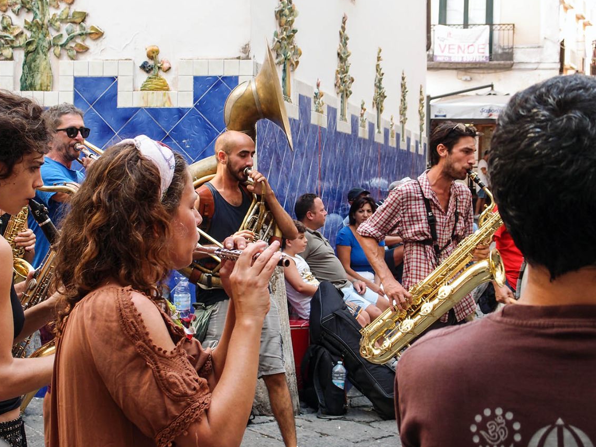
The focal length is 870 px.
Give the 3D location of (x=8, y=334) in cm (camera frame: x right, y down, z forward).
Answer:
(-72, 28, 217)

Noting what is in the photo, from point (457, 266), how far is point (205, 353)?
3033 millimetres

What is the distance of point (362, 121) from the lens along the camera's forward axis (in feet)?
34.5

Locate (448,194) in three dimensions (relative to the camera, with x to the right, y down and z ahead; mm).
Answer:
(857, -167, 4940)

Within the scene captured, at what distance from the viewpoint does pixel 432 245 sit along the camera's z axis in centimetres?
490

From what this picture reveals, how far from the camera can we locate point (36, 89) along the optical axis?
20.5ft

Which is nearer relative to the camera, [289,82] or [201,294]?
[201,294]

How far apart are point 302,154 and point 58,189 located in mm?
3916

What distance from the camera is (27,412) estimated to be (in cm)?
560

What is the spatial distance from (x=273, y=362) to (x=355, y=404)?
1.88 metres

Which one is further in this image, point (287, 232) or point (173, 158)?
point (287, 232)

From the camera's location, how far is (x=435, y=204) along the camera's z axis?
4844 mm

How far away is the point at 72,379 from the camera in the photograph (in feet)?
5.97

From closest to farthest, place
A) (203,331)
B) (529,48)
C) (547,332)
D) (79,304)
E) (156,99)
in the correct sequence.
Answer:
(547,332), (79,304), (203,331), (156,99), (529,48)

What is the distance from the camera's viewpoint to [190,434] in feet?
5.73

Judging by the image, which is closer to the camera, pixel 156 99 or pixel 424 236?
pixel 424 236

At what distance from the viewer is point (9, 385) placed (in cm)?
215

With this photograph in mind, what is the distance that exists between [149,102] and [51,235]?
8.67ft

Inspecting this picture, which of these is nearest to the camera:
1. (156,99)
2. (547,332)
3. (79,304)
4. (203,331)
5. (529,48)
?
(547,332)

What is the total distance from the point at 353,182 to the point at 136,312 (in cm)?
827

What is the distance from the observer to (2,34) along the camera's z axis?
249 inches

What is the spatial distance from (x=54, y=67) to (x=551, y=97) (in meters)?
5.53

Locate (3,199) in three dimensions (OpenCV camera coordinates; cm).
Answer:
(-80, -6, 238)
